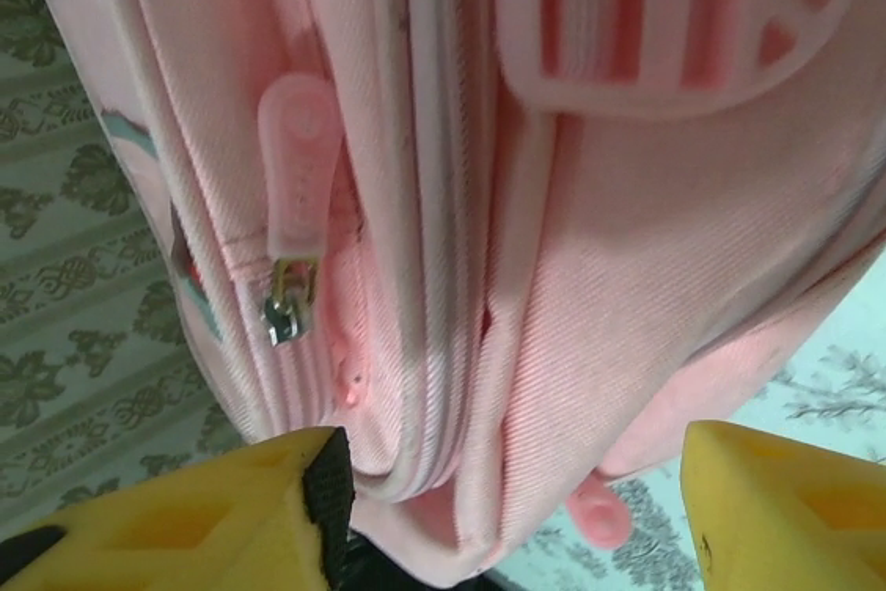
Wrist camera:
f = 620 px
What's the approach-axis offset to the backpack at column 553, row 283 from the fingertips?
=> Roughly 15 mm ahead of the tips.
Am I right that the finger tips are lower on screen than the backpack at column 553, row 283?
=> Yes.
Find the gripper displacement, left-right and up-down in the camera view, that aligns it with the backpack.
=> The offset is 6 mm right and 21 mm up.
